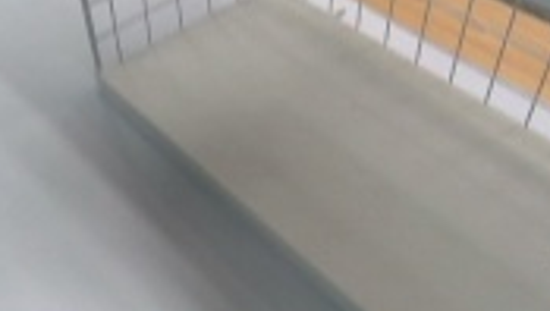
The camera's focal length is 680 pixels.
From the camera's viewpoint, the closer of the surface at 469,177 and the surface at 479,4 is the surface at 469,177.
From the camera's viewpoint, the closer of the surface at 460,309 and the surface at 495,14 is the surface at 460,309.
From the camera's viewpoint, the closer of the surface at 105,221 and the surface at 473,42 is the surface at 105,221.
The distance from the camera to the surface at 466,39 is 48.1 cm.
